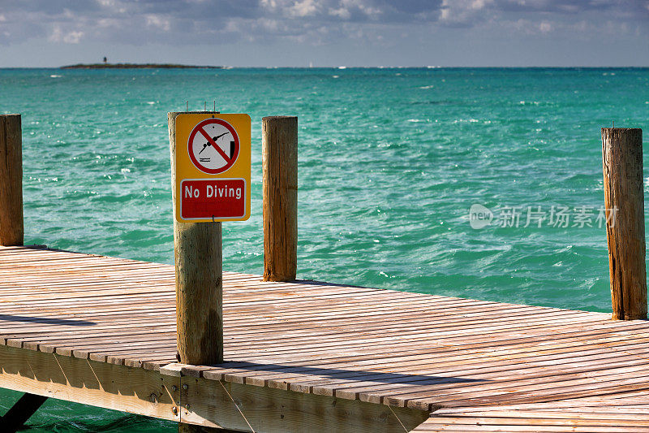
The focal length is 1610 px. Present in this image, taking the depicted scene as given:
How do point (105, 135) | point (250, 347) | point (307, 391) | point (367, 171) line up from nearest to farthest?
point (307, 391), point (250, 347), point (367, 171), point (105, 135)

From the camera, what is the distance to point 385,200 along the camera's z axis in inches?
1344

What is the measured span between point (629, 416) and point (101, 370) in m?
3.20

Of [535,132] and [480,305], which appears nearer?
[480,305]

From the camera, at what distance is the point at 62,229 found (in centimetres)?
2931

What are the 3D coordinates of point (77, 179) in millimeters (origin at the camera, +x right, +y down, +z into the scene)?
(-6156, -910, 40125)

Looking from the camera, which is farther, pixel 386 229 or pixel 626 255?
pixel 386 229

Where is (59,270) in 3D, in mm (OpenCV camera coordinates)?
(-2289, 470, 13914)

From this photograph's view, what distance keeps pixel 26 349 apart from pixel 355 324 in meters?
2.38

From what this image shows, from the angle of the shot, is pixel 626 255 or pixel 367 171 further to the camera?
pixel 367 171

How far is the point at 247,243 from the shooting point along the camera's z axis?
26578 millimetres

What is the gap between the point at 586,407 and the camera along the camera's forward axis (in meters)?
8.07

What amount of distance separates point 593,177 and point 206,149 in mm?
31805

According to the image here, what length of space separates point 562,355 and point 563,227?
19804mm

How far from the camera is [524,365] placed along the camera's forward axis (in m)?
9.34

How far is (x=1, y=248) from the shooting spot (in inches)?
615

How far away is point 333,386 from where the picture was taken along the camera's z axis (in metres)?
8.46

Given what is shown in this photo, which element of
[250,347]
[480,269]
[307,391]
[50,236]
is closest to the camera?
[307,391]

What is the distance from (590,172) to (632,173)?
3071 cm

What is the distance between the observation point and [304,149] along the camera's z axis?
173 feet

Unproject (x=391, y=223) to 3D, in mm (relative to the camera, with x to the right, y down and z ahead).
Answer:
(1252, 137, 30125)

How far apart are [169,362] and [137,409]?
1.18ft

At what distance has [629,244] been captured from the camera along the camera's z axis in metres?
11.4
